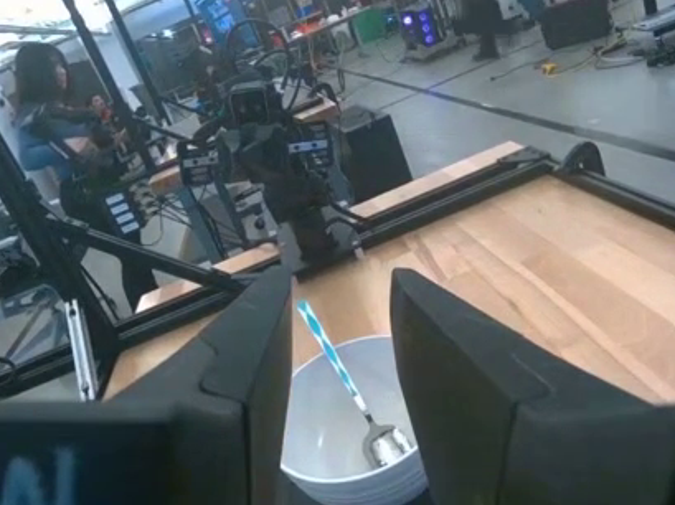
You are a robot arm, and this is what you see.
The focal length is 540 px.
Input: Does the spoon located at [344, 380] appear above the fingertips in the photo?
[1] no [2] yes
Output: [1] no
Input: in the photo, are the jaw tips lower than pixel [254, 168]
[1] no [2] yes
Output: [2] yes
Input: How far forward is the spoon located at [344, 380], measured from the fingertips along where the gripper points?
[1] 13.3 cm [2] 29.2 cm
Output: [2] 29.2 cm
